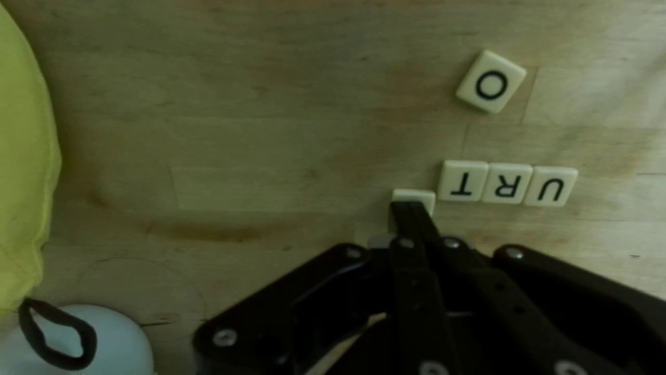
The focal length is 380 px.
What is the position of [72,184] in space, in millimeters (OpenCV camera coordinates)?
(-117, -2, 169)

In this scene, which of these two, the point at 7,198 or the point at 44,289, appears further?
the point at 44,289

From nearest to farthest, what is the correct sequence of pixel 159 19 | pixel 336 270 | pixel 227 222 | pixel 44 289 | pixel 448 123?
pixel 336 270 → pixel 159 19 → pixel 448 123 → pixel 227 222 → pixel 44 289

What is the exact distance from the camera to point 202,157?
0.162 metres

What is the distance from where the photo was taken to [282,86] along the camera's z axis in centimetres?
14.5

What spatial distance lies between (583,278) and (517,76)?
7.3cm

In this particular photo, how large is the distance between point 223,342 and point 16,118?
0.109 meters

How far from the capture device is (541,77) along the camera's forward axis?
0.143 metres

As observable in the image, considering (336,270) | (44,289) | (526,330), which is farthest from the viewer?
(44,289)

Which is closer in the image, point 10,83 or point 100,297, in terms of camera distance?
point 10,83

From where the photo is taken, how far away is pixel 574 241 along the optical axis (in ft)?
0.610

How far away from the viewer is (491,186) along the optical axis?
0.165m

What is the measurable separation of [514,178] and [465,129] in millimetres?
31

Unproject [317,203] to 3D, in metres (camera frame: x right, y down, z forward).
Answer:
(-0.008, 0.007, 0.175)

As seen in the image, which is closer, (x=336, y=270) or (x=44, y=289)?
(x=336, y=270)

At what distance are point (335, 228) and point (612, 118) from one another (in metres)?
0.124

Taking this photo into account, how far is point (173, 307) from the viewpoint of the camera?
21.3 centimetres

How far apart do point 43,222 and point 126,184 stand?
0.033 meters

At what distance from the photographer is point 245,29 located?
135 millimetres

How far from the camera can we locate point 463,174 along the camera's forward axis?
0.162 meters

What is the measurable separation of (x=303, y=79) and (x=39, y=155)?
0.099 m

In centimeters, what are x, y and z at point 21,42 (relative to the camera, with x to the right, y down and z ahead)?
(-10.5, -4.9, 12.8)

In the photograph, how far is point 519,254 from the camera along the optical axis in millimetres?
117
